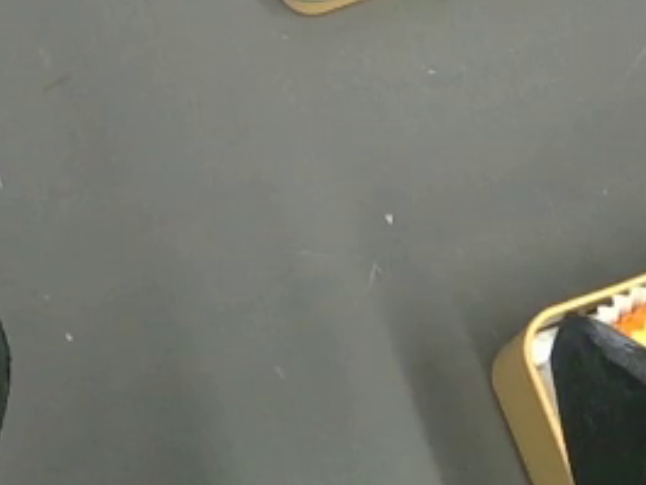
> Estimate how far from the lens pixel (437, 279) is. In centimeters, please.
29.4 centimeters
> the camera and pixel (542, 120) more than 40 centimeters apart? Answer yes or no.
no
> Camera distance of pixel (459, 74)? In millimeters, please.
312 millimeters
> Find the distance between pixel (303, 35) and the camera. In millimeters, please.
317 millimeters
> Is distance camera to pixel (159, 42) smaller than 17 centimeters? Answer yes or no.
no
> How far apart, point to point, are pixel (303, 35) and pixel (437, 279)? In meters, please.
0.093 meters
